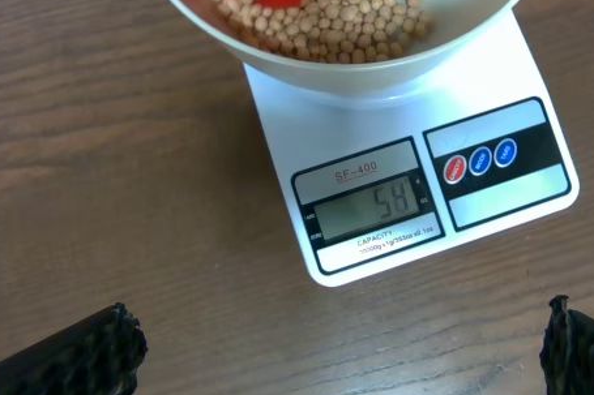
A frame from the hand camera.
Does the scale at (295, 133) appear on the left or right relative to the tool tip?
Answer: I'm going with left.
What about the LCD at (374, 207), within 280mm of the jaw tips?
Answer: yes
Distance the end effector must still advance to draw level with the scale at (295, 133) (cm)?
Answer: That'd be 14.1cm.
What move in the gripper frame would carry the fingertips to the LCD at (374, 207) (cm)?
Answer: You'd move 1.6cm to the right, 3.5cm down and 12.1cm forward.
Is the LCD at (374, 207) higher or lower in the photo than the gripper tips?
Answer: The LCD at (374, 207) is higher in the photo.
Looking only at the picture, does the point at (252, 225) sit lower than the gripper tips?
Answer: No.
